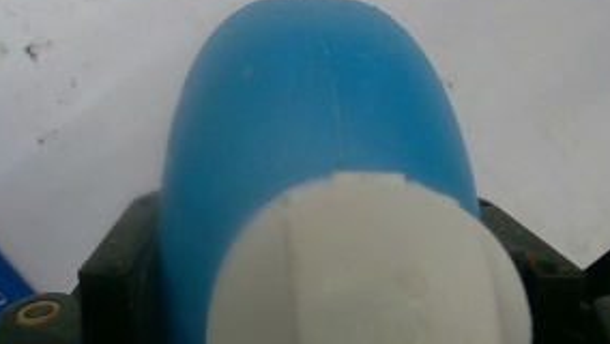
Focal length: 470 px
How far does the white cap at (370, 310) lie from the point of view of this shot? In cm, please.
5.4 centimetres
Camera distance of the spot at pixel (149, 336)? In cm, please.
7.5 centimetres
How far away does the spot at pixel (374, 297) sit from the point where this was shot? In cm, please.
5.4 centimetres
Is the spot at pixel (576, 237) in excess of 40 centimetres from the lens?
no
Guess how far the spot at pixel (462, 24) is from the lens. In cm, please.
24.3 centimetres
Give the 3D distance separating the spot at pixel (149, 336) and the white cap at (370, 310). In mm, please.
41 millimetres
